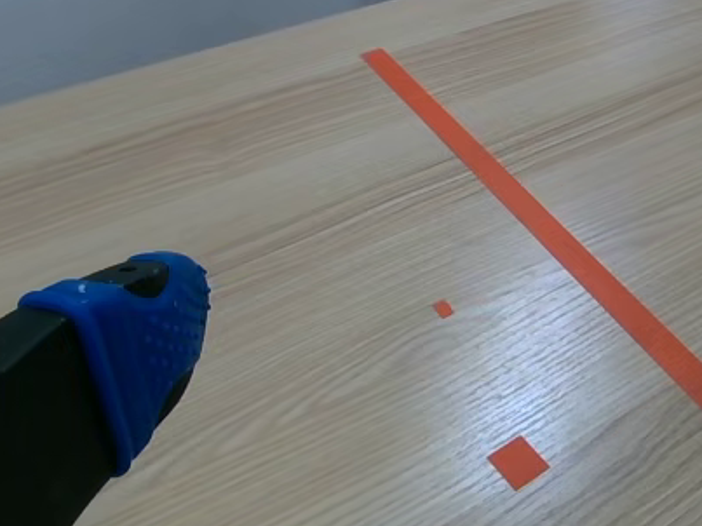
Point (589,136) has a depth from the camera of 0.436 m.
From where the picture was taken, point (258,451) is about 0.302 m away.
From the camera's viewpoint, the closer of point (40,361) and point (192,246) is point (40,361).
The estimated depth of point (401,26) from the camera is 0.532 m.
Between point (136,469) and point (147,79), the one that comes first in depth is point (136,469).
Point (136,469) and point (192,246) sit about 0.128 m from each other.
